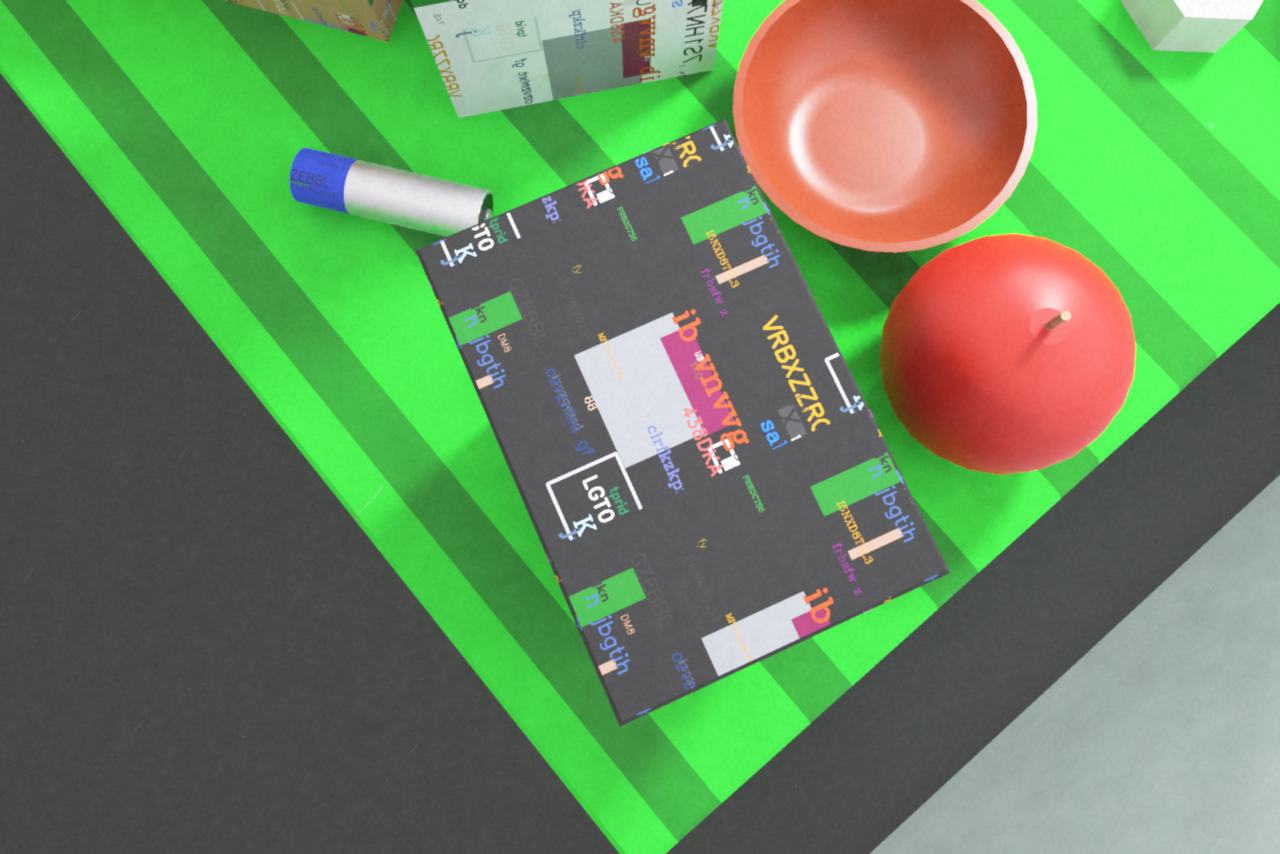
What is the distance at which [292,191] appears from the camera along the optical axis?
310mm

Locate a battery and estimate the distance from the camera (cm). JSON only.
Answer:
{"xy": [387, 193], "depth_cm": 30.6}

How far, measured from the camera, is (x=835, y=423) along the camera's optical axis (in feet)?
0.542

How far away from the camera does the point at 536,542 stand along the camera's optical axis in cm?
30.5

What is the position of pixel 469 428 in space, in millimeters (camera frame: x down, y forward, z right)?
(1, 311, -57)

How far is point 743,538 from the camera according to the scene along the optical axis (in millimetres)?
162

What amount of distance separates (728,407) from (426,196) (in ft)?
0.587

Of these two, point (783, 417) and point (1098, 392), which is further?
point (1098, 392)

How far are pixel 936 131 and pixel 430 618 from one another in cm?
72.1

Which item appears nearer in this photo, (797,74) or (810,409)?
(810,409)

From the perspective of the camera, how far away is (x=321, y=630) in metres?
0.906

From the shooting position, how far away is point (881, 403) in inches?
12.28

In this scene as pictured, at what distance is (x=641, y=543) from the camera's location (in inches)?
6.38

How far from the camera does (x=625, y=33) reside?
297mm

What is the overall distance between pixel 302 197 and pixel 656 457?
205 mm

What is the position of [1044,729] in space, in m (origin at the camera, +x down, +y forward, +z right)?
(0.269, 0.826, 0.360)

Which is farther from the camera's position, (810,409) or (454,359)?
(454,359)

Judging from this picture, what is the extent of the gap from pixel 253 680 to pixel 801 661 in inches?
29.74
